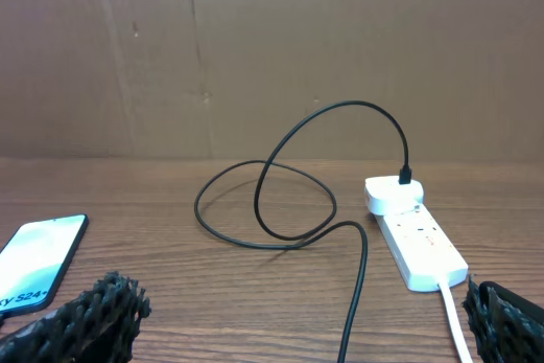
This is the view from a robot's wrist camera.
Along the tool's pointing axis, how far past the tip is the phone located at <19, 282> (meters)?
Along the tool axis, the phone located at <19, 282> sits beyond the tool tip by 0.184 m.
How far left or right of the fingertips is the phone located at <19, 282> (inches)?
The lateral move that lines the hand up with the phone located at <19, 282> is 11.4 in to the left.
